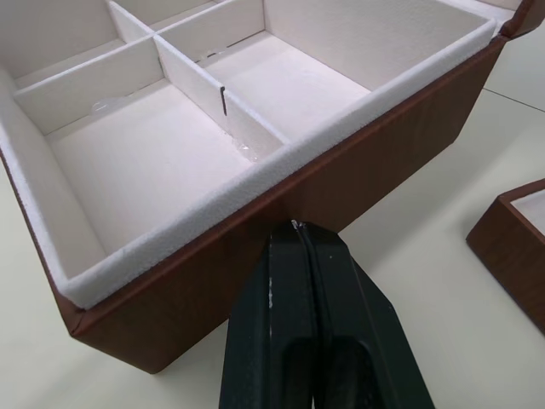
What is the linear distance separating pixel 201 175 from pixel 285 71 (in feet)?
0.29

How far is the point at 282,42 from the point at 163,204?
0.449 ft

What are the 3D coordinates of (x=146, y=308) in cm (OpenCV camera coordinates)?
(-3.1, 2.6, 8.3)

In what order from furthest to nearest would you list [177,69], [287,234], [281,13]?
[281,13] → [177,69] → [287,234]

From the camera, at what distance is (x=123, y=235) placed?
0.458 feet

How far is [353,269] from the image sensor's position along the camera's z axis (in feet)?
0.22

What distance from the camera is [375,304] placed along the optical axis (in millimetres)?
64

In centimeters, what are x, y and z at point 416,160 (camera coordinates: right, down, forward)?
(6.4, -1.9, 14.4)

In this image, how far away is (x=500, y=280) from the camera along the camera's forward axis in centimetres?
12.0

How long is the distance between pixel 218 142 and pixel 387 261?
9.6 cm

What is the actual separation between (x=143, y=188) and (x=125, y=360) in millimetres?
81

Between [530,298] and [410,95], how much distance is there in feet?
0.26

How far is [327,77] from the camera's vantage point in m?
0.19

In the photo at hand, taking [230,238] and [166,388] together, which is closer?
[230,238]

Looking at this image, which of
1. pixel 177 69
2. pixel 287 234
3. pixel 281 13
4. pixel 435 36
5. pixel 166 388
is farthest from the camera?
pixel 281 13

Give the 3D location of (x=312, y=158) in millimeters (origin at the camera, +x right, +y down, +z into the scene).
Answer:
(12, -13, 96)

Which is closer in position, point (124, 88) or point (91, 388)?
point (91, 388)

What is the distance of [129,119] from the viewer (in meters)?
0.18

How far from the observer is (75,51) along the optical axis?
215 mm

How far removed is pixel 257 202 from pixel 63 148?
0.448ft

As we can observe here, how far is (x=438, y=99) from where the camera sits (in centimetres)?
11.5

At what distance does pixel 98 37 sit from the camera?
0.714ft

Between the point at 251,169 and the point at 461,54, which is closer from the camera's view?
the point at 251,169
